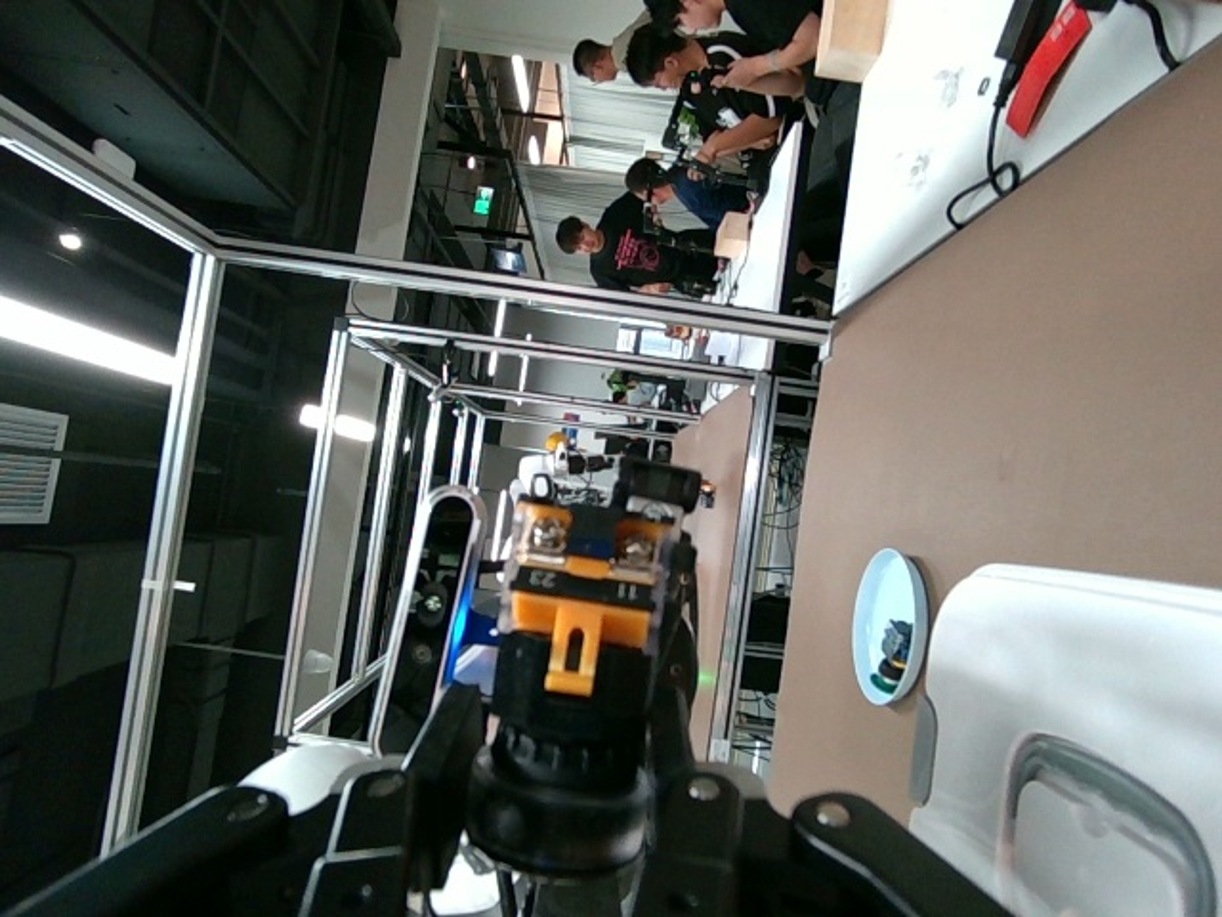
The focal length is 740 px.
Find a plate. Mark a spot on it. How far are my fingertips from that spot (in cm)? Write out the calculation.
Where the fingertips would meet: pixel (567, 731), depth ≈ 16.4 cm
Plate: pixel (892, 600), depth ≈ 86.8 cm
Forward = object depth − fingertip depth = 86.8 − 16.4 = 70.4 cm
Right of the fingertips ≈ 33.7 cm
Down from the fingertips ≈ 10.4 cm
Straight-line distance = √(forward² + right² + down²) = √(70.4² + 33.7² + 10.4²) = 78.7 cm
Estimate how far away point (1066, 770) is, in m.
0.316
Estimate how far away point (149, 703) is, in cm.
136.9
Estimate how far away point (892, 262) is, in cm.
109.5
